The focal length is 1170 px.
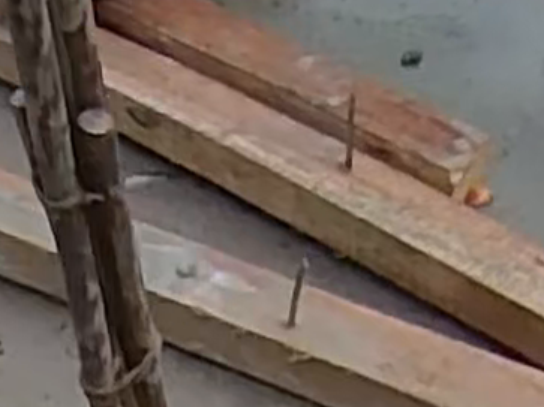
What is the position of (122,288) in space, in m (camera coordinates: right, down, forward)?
(-0.040, 0.023, 0.309)

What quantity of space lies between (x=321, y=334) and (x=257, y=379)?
0.047 meters

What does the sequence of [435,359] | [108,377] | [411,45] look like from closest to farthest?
1. [108,377]
2. [435,359]
3. [411,45]

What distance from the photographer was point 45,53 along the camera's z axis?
25.0 centimetres

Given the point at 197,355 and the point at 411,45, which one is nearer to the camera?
the point at 197,355

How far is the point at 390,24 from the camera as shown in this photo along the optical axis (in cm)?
99.0

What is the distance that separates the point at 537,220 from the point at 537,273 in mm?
112

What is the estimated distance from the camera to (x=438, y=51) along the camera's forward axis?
97.3 centimetres

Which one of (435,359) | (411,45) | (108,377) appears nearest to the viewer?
(108,377)

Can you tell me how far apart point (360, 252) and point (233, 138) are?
0.122 meters

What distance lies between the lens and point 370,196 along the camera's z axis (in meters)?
0.764

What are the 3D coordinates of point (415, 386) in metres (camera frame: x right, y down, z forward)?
(0.080, 0.102, 0.649)

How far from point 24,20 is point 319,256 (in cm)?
55.2

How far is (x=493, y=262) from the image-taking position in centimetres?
71.6

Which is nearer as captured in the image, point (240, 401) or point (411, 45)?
point (240, 401)

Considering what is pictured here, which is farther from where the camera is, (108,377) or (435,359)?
(435,359)

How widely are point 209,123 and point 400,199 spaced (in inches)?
5.98

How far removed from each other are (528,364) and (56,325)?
0.943 ft

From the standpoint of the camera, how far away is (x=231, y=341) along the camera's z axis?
2.239 ft

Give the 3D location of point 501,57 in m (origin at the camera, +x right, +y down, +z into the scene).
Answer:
(0.186, -0.118, 0.965)

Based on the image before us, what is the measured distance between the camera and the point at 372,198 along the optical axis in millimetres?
763

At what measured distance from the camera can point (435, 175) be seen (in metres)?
0.787

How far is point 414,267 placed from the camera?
73.4 centimetres
